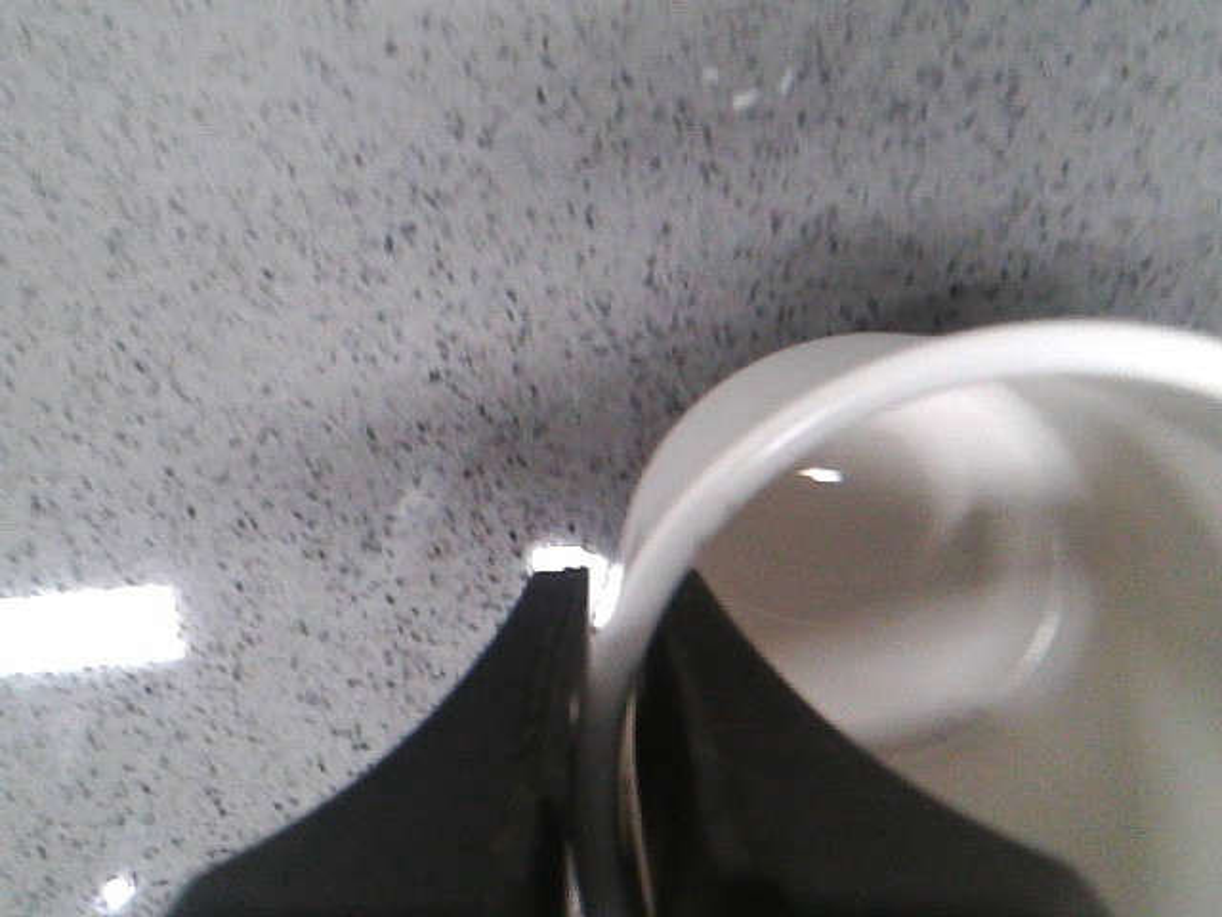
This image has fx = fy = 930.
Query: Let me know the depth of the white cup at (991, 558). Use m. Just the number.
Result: 0.178
